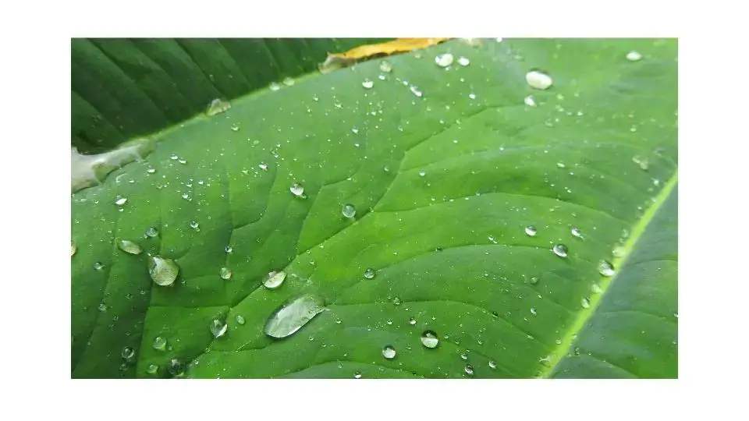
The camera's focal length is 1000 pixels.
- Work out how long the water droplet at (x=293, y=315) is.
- The longest side of the water droplet at (x=293, y=315) is approximately 2.1 cm.
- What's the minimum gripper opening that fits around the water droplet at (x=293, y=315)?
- The width across the water droplet at (x=293, y=315) works out to 0.9 cm.
